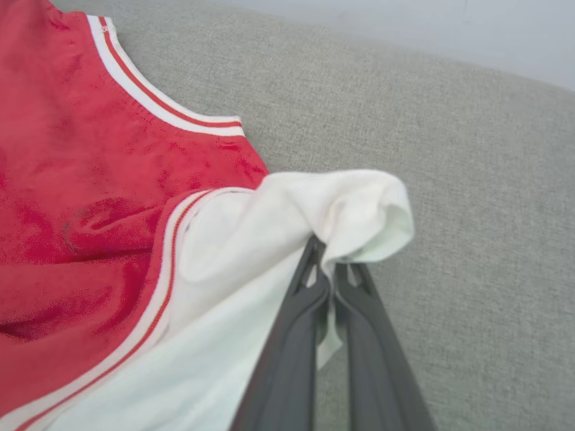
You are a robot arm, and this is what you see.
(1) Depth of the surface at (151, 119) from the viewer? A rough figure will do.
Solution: 21 centimeters.
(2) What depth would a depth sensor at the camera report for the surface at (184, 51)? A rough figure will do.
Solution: 25 centimeters.
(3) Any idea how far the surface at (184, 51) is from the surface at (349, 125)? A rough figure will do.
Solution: 13 centimeters.
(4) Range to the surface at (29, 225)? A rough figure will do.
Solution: 16 centimeters.
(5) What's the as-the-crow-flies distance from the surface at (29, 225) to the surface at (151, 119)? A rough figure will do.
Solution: 8 centimeters.
